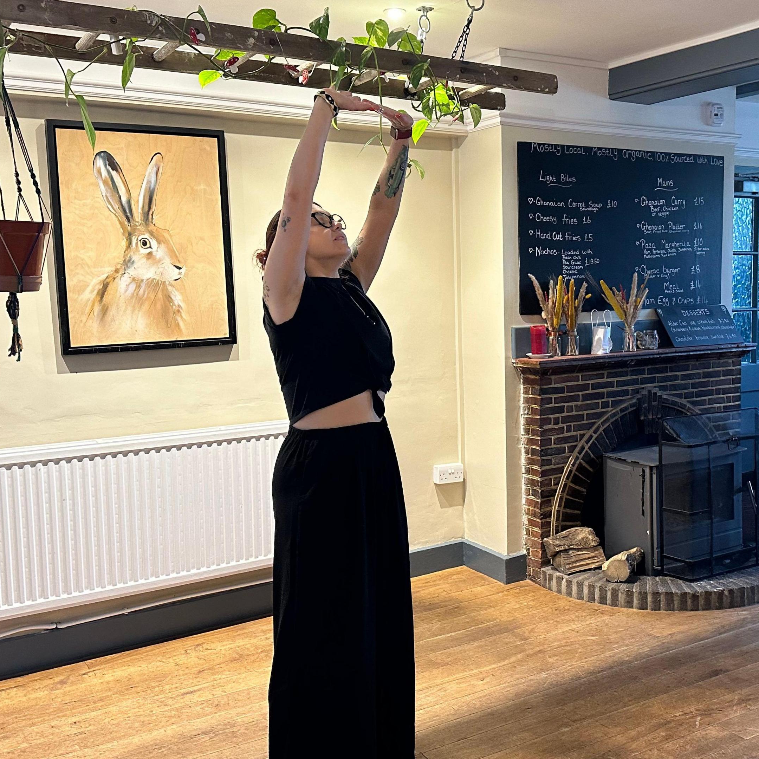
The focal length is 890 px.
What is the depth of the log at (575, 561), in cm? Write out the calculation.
Opposite edges: (552, 564), (604, 554)
Physical span ≈ 26.5 cm
Apparent span = sqrt((604 - 552)^2 + (564 - 554)^2) = 53 px
Distance = focal length * physical span / apparent span = 890 * 26.5 / 53 = 445.0 cm
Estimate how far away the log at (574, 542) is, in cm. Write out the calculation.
Opposite edges: (543, 546), (596, 534)
Physical span ≈ 27.2 cm
Apparent span = sqrt((596 - 543)^2 + (546 - 534)^2) = 54 px
Distance = focal length * physical span / apparent span = 890 * 27.2 / 54 = 448.3 cm
